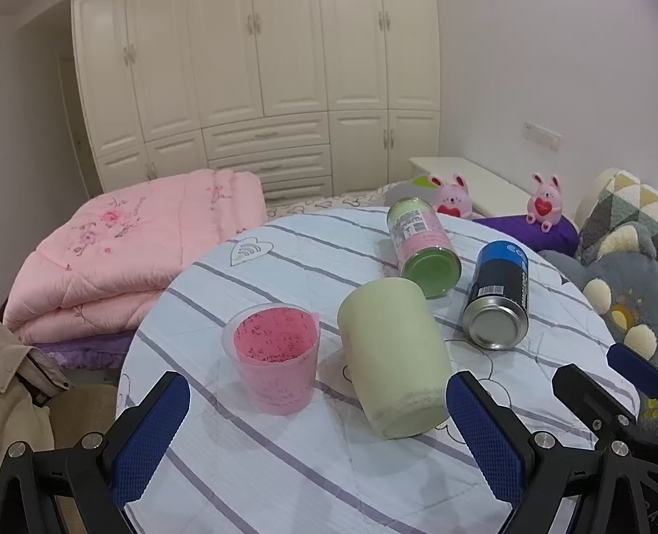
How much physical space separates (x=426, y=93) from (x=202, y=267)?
80.52 inches

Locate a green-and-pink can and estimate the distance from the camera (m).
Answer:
(422, 250), 0.305 m

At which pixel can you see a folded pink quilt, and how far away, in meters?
[136,255], 0.755 meters

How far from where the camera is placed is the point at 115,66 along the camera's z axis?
4.277 feet

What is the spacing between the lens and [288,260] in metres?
0.404

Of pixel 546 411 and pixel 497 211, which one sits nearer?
pixel 546 411

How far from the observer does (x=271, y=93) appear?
1.684 metres

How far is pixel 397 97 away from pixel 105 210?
181.8cm

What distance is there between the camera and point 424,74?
1751mm

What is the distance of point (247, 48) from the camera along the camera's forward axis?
1486mm

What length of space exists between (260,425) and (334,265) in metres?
0.224

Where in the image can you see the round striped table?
(303, 498)

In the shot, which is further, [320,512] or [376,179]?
[376,179]

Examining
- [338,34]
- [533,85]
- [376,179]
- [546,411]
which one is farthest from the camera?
[376,179]

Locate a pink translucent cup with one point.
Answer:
(272, 357)

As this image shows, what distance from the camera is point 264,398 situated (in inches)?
8.26

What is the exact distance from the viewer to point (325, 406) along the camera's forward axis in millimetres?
229

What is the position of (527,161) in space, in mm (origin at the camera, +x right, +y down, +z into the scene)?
(971, -529, 1242)

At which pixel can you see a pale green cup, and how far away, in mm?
(394, 357), 195 mm

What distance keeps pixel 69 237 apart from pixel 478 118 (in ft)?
6.813

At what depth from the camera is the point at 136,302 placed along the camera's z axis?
2.415 feet

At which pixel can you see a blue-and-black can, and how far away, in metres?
(500,296), 0.238 metres

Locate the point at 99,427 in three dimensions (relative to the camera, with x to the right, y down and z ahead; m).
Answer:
(-0.479, 0.330, 0.455)
